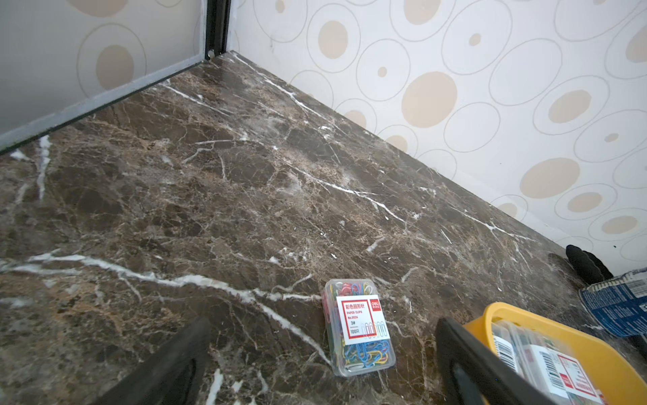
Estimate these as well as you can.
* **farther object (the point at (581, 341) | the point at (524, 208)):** The point at (524, 208)
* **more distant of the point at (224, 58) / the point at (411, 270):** The point at (224, 58)
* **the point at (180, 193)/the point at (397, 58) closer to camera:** The point at (180, 193)
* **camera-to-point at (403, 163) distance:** 46.6 cm
